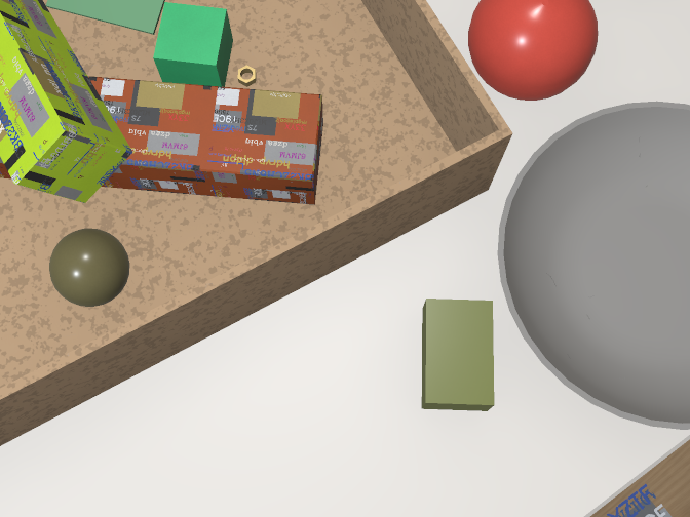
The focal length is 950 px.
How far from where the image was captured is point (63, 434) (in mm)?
478

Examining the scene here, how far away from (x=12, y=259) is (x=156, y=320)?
0.410 feet

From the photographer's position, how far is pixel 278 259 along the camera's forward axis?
43.2 centimetres

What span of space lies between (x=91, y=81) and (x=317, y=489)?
23.8 centimetres

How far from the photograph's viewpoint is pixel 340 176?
0.514 metres

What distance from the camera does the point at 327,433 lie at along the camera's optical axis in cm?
47.9

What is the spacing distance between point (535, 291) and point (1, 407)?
0.864 feet

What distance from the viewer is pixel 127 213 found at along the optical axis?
0.508m

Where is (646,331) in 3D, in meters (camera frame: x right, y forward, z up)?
(0.154, 0.491, -0.037)

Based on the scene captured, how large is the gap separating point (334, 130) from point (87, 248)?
0.149 meters

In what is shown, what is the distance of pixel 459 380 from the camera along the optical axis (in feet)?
1.523

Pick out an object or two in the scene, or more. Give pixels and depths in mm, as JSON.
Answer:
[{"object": "bowl", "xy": [648, 263], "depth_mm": 501}, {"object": "ball", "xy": [89, 267], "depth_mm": 459}]

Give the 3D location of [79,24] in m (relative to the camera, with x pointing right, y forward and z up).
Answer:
(-0.152, 0.540, 0.134)

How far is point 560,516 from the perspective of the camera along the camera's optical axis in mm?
469

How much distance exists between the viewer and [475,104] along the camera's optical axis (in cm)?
45.6

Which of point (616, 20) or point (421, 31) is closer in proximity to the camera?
point (421, 31)

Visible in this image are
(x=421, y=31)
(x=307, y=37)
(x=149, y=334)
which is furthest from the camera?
(x=307, y=37)
